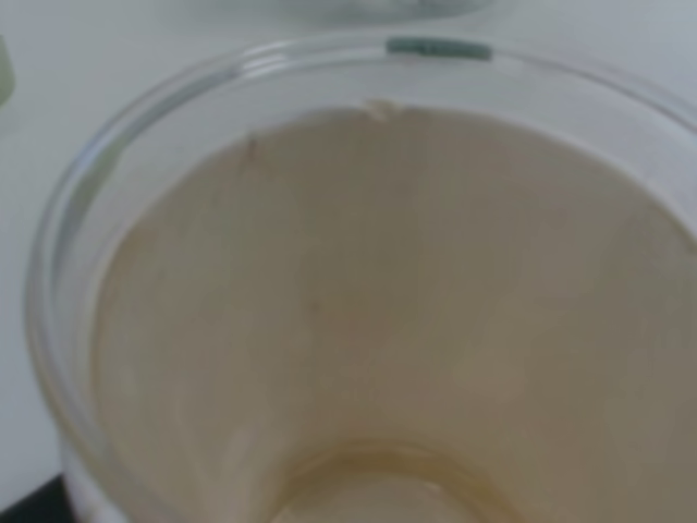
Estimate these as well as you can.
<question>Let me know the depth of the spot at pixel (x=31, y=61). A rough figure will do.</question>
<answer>0.21 m</answer>
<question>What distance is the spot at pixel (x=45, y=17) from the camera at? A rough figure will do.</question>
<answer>0.23 m</answer>
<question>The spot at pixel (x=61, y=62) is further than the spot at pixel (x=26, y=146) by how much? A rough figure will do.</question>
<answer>0.03 m</answer>
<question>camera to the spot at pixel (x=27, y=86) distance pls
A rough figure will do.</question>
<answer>0.20 m</answer>
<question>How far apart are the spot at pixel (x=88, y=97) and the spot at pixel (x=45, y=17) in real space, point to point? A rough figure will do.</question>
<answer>0.06 m</answer>
